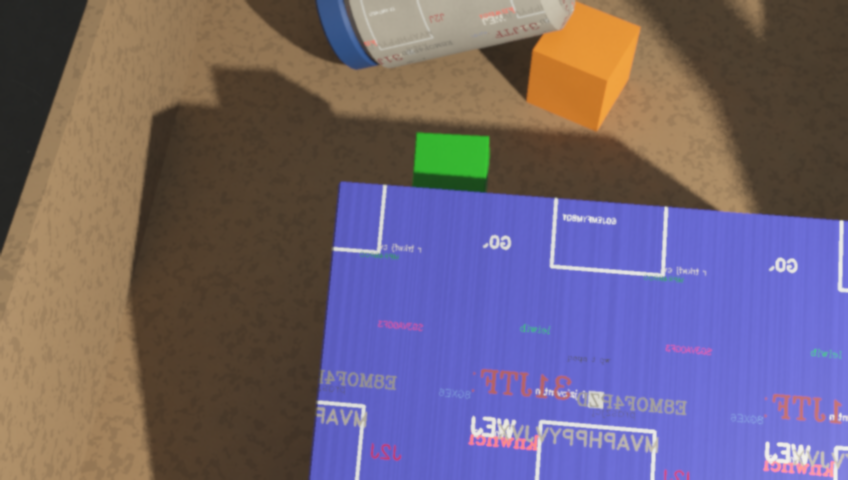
<question>From where this photo was taken, how far away is the cube near (x=582, y=66)?
Options: 14.2 cm | 27.9 cm | 55.1 cm</question>
<answer>55.1 cm</answer>
<question>Which of the spot at (x=596, y=193) and the block near (x=451, y=162) is at the front, depth-wise?
Options: the spot at (x=596, y=193) | the block near (x=451, y=162)</question>
<answer>the block near (x=451, y=162)</answer>
<question>Which one is deeper in the image, the spot at (x=252, y=387) or the spot at (x=646, y=245)?
Options: the spot at (x=252, y=387) | the spot at (x=646, y=245)</question>
<answer>the spot at (x=252, y=387)</answer>
<question>distance camera the spot at (x=472, y=272)
Options: 80.2 cm | 41.0 cm | 20.9 cm</question>
<answer>41.0 cm</answer>
<question>Tell me the distance from the camera to the spot at (x=407, y=416).
Options: 40.1 cm | 23.3 cm | 13.5 cm</question>
<answer>40.1 cm</answer>
<question>Depth of the spot at (x=666, y=388) from the viewer?
Options: 22.4 cm | 40.0 cm</question>
<answer>40.0 cm</answer>
